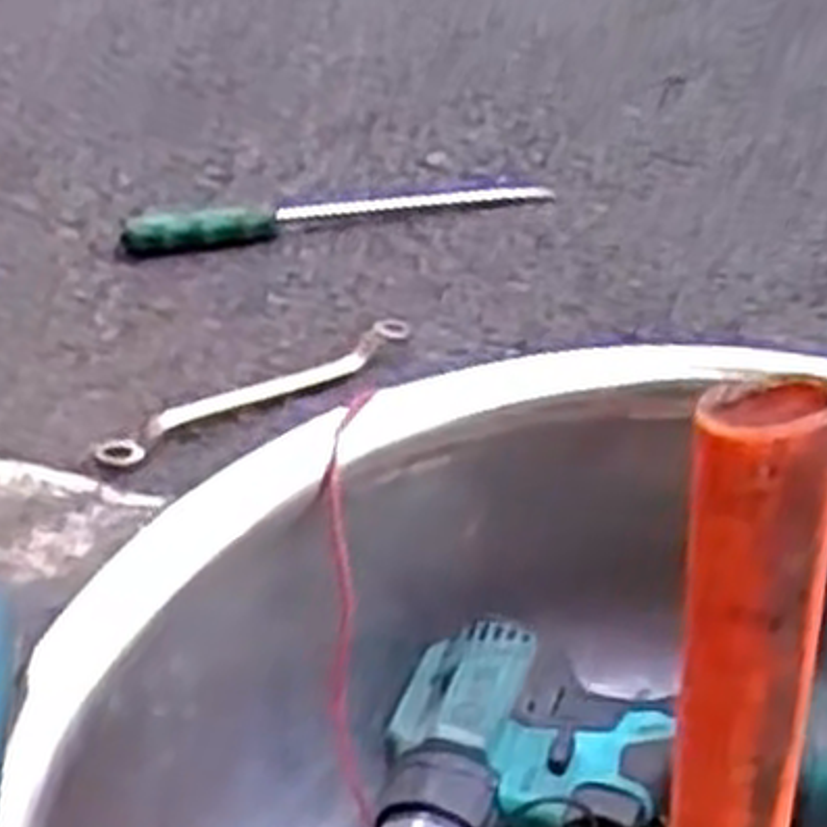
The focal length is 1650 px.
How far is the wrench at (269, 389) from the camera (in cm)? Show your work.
Edge pixels: (93, 463), (409, 329)
True size across the view: about 18.8 cm
Size in pixels = sqrt((409 - 93)^2 + (463 - 329)^2) = 343 px
Depth = focal length * true size / size in pixels = 1650 * 18.8 / 343 = 90.4 cm
